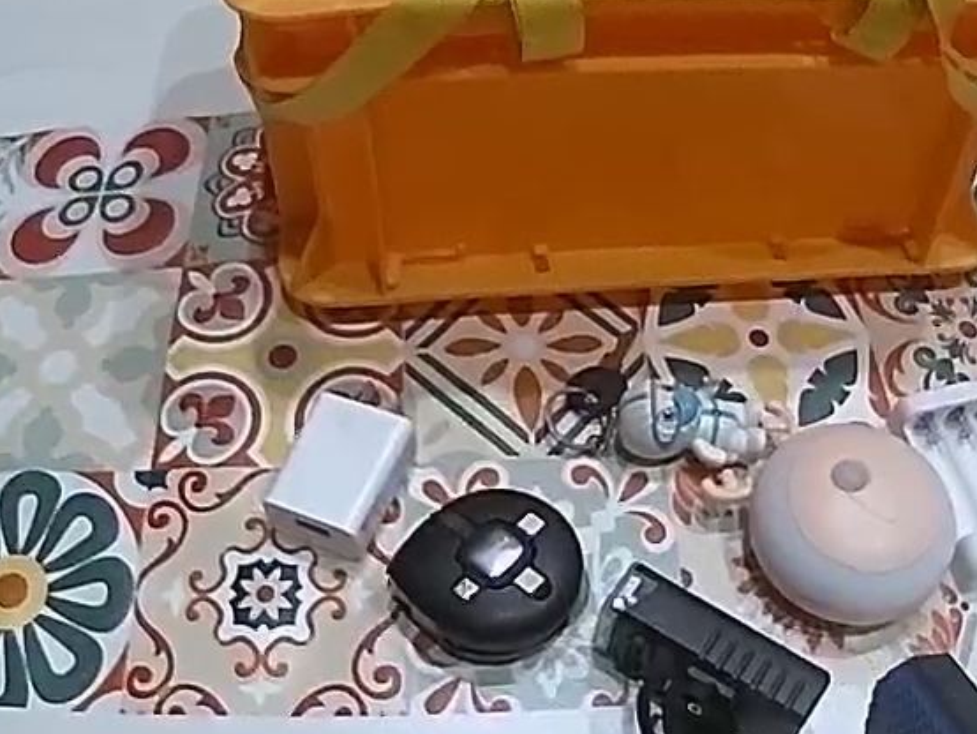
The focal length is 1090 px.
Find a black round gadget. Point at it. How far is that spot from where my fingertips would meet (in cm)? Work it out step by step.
Where the fingertips would meet: pixel (419, 641), depth ≈ 13.1 cm
Black round gadget: pixel (487, 579), depth ≈ 32.6 cm
Ahead = object depth − fingertip depth = 32.6 − 13.1 = 19.5 cm
Right of the fingertips ≈ 2.0 cm
Down from the fingertips ≈ 3.2 cm
Straight-line distance = √(ahead² + right² + down²) = √(19.5² + 2.0² + 3.2²) = 19.9 cm
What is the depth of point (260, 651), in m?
0.34
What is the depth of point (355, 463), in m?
0.36
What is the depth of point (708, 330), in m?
0.41
